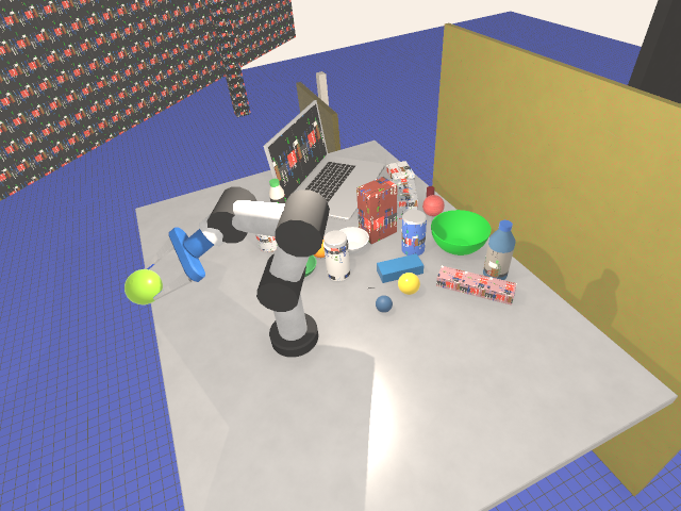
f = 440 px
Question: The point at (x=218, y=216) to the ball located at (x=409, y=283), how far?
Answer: 0.488 m

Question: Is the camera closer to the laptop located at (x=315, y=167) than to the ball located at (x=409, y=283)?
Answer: no

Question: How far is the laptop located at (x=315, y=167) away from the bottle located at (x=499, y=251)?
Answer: 0.791 m

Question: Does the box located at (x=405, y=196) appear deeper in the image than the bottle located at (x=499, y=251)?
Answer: yes

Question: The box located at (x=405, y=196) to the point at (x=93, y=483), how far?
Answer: 1.613 m

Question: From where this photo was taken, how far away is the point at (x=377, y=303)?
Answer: 1.076 m

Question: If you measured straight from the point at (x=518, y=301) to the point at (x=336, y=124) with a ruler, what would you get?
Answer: 1.852 m

